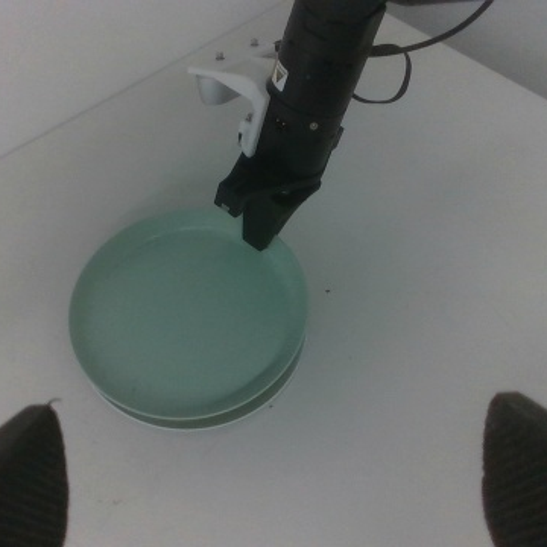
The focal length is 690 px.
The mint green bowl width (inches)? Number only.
7.5
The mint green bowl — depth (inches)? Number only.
22.9
